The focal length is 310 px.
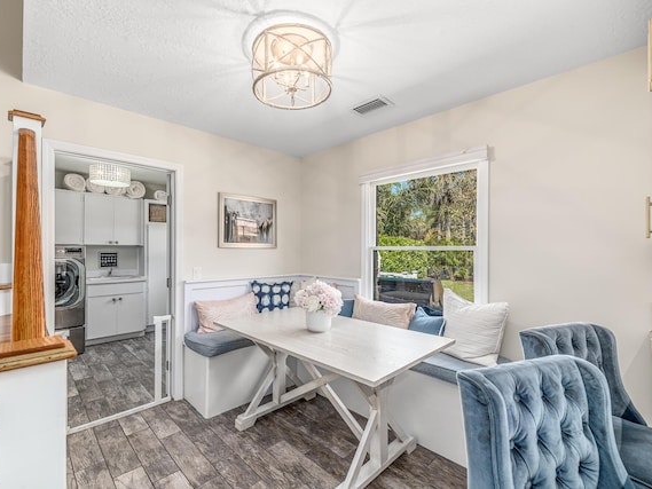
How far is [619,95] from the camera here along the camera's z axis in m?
1.94

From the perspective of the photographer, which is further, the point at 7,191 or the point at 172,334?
the point at 172,334

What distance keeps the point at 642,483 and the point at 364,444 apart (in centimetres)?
115

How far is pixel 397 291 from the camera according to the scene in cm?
305

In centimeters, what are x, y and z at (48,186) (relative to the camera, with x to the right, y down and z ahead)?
(-198, -42, 215)

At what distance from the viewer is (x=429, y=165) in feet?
8.93

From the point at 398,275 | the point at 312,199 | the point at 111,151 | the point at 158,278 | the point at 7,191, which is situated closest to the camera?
the point at 7,191

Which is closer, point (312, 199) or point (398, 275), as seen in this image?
point (398, 275)

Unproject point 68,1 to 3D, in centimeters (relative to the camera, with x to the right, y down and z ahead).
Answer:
(-119, -112, 139)

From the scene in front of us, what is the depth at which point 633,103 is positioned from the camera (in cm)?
190

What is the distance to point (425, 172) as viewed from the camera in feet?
9.22

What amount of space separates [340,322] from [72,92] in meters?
2.64

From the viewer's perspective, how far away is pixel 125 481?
71.0 inches

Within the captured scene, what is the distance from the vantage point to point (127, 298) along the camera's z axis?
4.48 metres

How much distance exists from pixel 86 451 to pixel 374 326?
2153mm

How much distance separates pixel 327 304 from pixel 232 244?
153cm

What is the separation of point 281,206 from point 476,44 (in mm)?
2451

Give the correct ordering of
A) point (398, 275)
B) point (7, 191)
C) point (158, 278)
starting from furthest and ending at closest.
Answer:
1. point (158, 278)
2. point (398, 275)
3. point (7, 191)

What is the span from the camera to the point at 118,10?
146 centimetres

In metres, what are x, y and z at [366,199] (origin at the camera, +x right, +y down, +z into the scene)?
(0.41, -0.46, 3.24)

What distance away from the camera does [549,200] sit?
7.12 ft

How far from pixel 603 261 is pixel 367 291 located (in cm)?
182

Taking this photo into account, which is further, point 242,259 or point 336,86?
point 242,259
